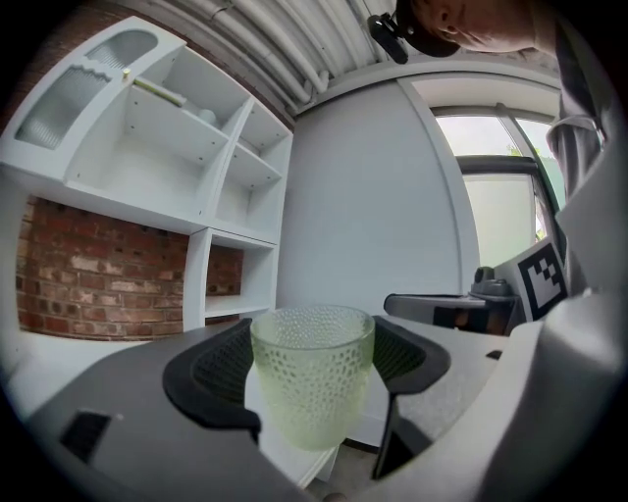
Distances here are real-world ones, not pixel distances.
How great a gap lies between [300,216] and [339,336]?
93.6 cm

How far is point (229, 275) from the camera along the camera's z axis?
687 mm

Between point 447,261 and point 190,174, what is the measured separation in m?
1.15

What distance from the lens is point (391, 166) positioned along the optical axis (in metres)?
0.72

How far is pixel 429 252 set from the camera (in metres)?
0.59

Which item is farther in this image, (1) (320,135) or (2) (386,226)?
(1) (320,135)

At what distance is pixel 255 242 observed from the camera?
20.86 inches

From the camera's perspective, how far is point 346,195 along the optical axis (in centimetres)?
83.4

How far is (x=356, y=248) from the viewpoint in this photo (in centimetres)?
76.8

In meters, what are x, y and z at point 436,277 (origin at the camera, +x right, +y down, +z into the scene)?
(0.559, 0.126, 0.557)

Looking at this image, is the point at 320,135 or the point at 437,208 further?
the point at 320,135

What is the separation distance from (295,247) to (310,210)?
0.26 m

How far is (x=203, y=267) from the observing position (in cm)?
36.6

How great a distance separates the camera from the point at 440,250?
1.846ft

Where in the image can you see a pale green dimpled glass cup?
(313, 374)

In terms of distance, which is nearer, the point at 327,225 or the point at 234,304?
the point at 234,304

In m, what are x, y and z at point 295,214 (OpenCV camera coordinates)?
(-0.122, -0.251, 1.003)

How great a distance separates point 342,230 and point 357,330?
762mm
